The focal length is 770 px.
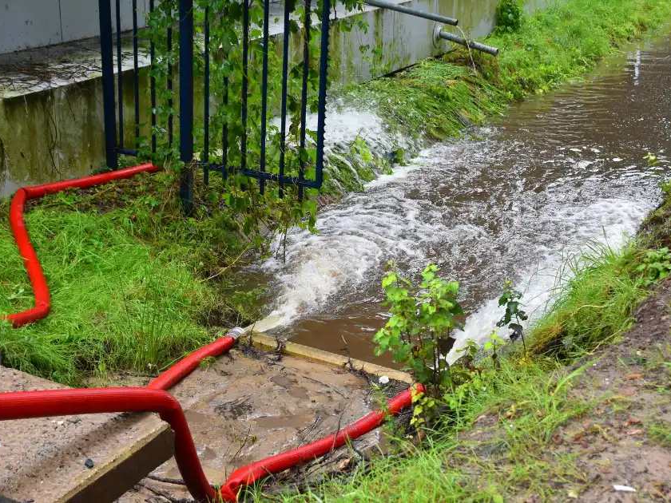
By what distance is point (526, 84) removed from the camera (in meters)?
11.1

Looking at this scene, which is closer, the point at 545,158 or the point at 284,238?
the point at 284,238

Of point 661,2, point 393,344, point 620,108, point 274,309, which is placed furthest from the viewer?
point 661,2

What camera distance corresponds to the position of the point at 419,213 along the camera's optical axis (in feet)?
22.1

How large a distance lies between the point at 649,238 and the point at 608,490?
3.10 meters

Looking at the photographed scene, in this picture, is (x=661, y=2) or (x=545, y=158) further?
(x=661, y=2)

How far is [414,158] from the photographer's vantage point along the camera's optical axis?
8242 mm

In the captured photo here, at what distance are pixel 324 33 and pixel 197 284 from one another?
1687mm

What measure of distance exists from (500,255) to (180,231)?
8.00 feet

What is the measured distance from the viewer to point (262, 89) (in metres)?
4.89

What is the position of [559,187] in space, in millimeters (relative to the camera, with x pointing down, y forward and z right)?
(-629, 7466, 2192)

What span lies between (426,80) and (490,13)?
10.5 ft

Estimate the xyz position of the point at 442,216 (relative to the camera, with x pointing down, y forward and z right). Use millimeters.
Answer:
(-304, 6707, 933)

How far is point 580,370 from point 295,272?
273 centimetres

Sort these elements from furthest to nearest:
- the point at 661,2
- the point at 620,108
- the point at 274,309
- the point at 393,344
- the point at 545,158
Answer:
the point at 661,2 → the point at 620,108 → the point at 545,158 → the point at 274,309 → the point at 393,344

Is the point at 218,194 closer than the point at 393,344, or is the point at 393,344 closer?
the point at 393,344

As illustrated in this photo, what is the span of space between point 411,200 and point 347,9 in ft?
8.07

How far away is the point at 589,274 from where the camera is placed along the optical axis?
448 centimetres

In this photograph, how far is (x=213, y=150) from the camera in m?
5.45

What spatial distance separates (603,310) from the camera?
395 centimetres

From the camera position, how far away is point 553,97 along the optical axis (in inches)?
431

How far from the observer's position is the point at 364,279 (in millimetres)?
5512

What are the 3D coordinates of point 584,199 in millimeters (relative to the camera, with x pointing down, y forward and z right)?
(-492, 7172, 2341)
